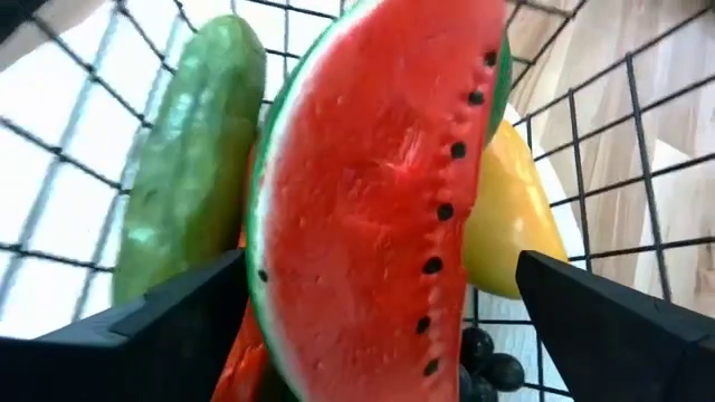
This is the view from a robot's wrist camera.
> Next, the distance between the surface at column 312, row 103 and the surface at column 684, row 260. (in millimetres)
Around 293 mm.
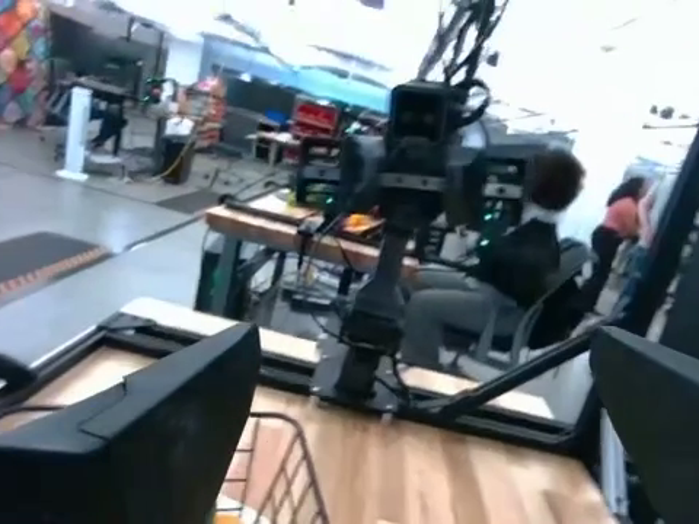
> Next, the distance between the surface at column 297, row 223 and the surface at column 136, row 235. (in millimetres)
Around 2518 mm.
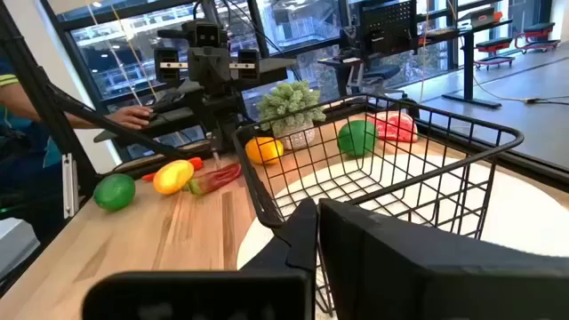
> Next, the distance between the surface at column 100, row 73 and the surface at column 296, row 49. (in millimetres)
Around 2413 mm.
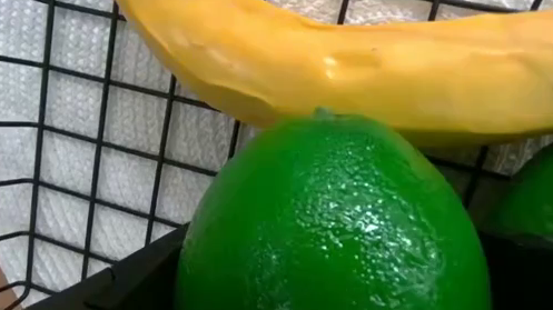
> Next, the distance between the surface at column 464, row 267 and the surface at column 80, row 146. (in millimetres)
Around 149 mm.
